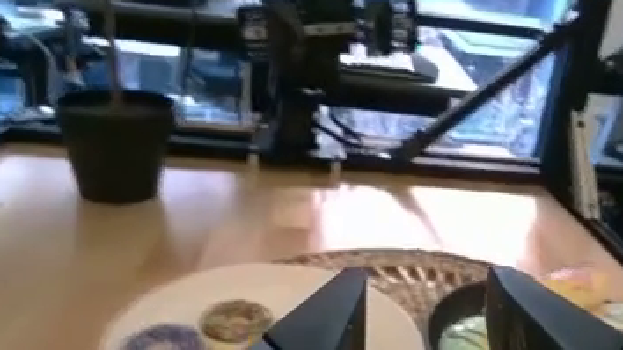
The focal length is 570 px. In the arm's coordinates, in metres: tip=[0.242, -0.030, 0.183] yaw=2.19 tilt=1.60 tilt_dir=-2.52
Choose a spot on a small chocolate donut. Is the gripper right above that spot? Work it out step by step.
Small chocolate donut: at (166, 347)
Spot straight below the gripper: below the picture
Error right in the picture ~ -0.113 m
Error up in the picture ~ 0.180 m
Picture right, in the arm's axes = (cos(yaw), sin(yaw)) = (cos(2.19), sin(2.19)) = (-0.580, 0.814)
Picture up, in the arm's axes = (-sin(yaw), cos(yaw)) = (-0.814, -0.580)
Move = error right * picture right + error up * picture up = -0.113 * (-0.580, 0.814) + 0.180 * (-0.814, -0.580) = (-0.081, -0.196) m
Target = tip + move = (0.242, -0.030) + (-0.081, -0.196) = (0.161, -0.226) m
Length of the move = sqrt((-0.081)**2 + (-0.196)**2) = 0.212 m
Lined up (within 0.02 m)? 0.212 >= 0.02, so no
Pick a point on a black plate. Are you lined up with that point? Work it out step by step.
Black plate: at (463, 305)
Spot straight below the gripper: below the picture
Error right in the picture ~ 0.068 m
Error up in the picture ~ 0.259 m
Picture right, in the arm's axes = (cos(yaw), sin(yaw)) = (cos(2.19), sin(2.19)) = (-0.580, 0.814)
Picture up, in the arm's axes = (-sin(yaw), cos(yaw)) = (-0.814, -0.580)
Move = error right * picture right + error up * picture up = 0.068 * (-0.580, 0.814) + 0.259 * (-0.814, -0.580) = (-0.250, -0.095) m
Target = tip + move = (0.242, -0.030) + (-0.250, -0.095) = (-0.008, -0.125) m
Length of the move = sqrt((-0.250)**2 + (-0.095)**2) = 0.267 m
Lined up (within 0.02 m)? 0.267 >= 0.02, so no
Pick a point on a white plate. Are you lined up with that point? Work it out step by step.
White plate: at (266, 284)
Spot straight below the gripper: below the picture
Error right in the picture ~ -0.074 m
Error up in the picture ~ 0.275 m
Picture right, in the arm's axes = (cos(yaw), sin(yaw)) = (cos(2.19), sin(2.19)) = (-0.580, 0.814)
Picture up, in the arm's axes = (-sin(yaw), cos(yaw)) = (-0.814, -0.580)
Move = error right * picture right + error up * picture up = -0.074 * (-0.580, 0.814) + 0.275 * (-0.814, -0.580) = (-0.181, -0.220) m
Target = tip + move = (0.242, -0.030) + (-0.181, -0.220) = (0.061, -0.250) m
Length of the move = sqrt((-0.181)**2 + (-0.220)**2) = 0.285 m
Lined up (within 0.02 m)? 0.285 >= 0.02, so no
